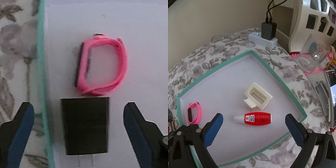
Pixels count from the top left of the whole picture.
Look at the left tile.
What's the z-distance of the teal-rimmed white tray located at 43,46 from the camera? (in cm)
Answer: 16.6
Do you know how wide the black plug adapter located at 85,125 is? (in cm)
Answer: 3.9
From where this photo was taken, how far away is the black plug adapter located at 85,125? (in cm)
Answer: 14.3
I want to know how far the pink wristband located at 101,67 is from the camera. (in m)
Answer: 0.187
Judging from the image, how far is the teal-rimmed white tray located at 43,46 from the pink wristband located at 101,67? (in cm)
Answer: 6.4
